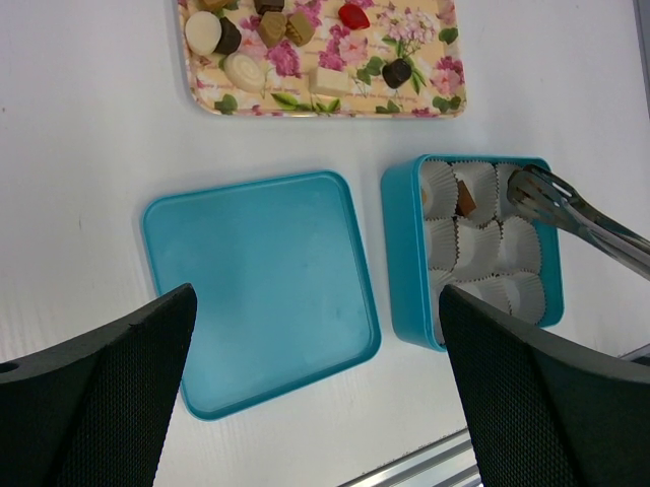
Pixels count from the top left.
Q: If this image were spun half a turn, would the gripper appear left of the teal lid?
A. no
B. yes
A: B
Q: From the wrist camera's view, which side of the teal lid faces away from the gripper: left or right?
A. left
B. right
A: A
